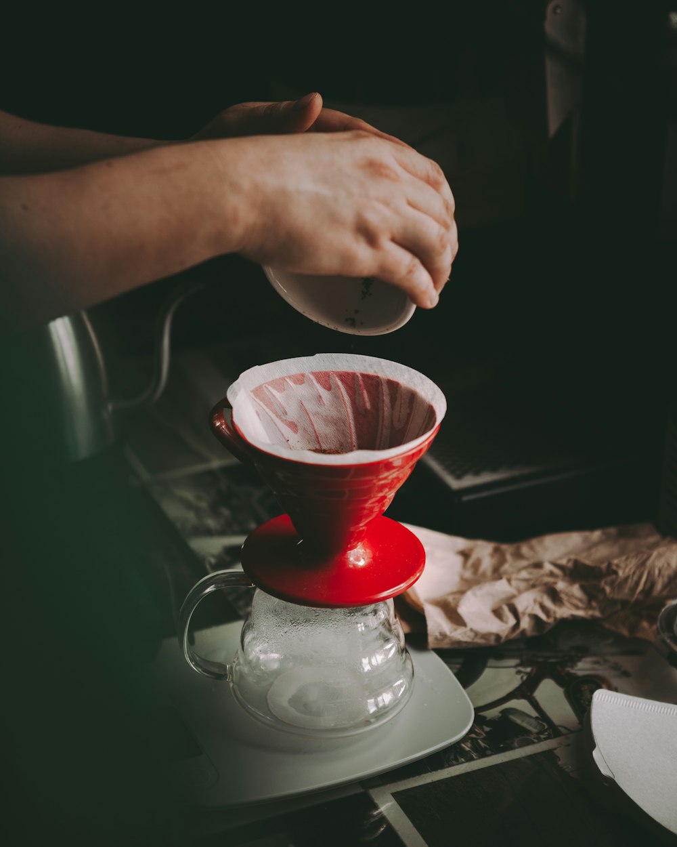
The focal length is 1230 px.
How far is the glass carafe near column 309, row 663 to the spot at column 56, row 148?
33.4 centimetres

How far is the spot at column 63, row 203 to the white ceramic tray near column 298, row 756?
32.2 centimetres

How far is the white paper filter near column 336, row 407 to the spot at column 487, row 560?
21.5 centimetres

